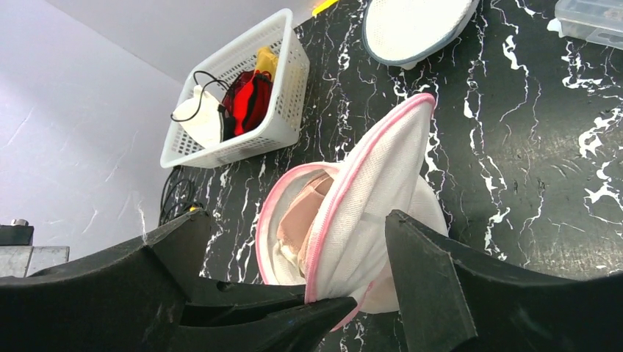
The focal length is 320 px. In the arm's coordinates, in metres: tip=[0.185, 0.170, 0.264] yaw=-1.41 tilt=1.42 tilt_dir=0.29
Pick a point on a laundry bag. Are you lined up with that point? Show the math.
Laundry bag: at (321, 249)
Spot straight below the gripper: (318, 226)
Error right in the image ≈ -0.004 m
Error up in the image ≈ -0.011 m
Image right, in the arm's axes = (cos(yaw), sin(yaw)) = (cos(-1.41), sin(-1.41)) = (0.160, -0.987)
Image up, in the arm's axes = (-sin(yaw), cos(yaw)) = (0.987, 0.160)
Move = error right × image right + error up × image up = -0.004 × (0.160, -0.987) + (-0.011) × (0.987, 0.160) = (-0.011, 0.002) m
Target = tip + move = (0.185, 0.170) + (-0.011, 0.002) = (0.174, 0.172) m
Length of the move = √((-0.011)² + 0.002²) = 0.011 m
Lined up (within 0.02 m)? 0.011 < 0.02, so yes
